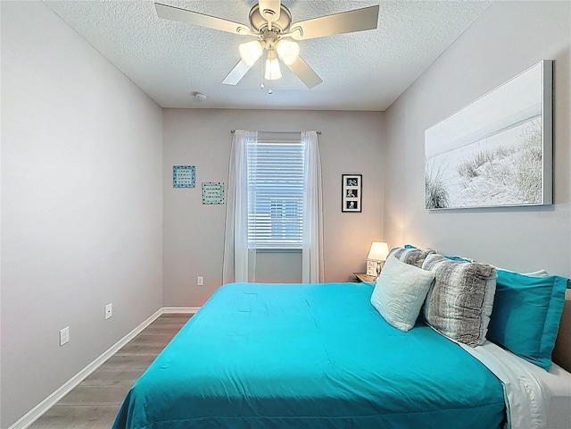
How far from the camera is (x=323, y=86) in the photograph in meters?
3.02

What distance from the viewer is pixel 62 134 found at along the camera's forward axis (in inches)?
78.8

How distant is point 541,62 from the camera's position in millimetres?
1425

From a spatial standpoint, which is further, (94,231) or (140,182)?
(140,182)

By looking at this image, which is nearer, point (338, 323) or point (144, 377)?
point (144, 377)

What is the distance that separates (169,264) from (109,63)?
2.34 m

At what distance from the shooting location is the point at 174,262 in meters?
3.75

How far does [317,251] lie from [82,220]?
2.48 meters

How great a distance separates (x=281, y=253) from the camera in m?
3.79

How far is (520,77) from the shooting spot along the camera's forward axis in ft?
5.07

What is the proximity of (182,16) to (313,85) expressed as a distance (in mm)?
1036

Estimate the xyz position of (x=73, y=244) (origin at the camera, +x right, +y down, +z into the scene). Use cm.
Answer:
(-157, 22, 212)

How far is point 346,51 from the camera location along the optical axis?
2.36m

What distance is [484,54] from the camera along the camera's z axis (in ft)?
6.15

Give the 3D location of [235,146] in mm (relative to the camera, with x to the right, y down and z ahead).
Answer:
(-648, -877, 3664)

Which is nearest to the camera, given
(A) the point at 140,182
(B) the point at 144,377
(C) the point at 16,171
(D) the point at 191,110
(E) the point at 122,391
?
(B) the point at 144,377

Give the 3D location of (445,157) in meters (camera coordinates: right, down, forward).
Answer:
(1.27, -0.45, 2.26)

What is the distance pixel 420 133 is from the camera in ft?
9.02

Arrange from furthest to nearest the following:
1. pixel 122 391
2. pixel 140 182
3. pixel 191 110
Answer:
pixel 191 110
pixel 140 182
pixel 122 391

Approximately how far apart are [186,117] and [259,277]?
7.55ft

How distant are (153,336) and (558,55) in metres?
3.78

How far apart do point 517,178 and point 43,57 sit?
297 cm
